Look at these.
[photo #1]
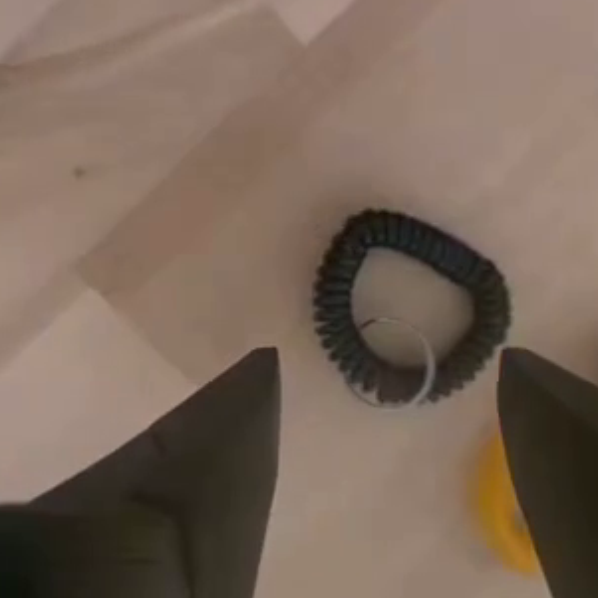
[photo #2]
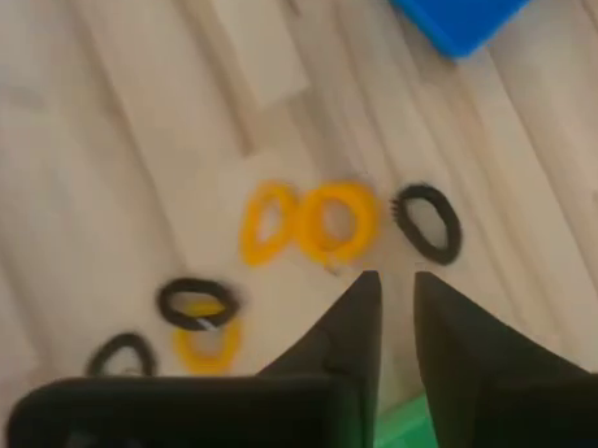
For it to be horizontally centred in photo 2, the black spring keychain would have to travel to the left.
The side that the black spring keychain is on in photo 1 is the right.
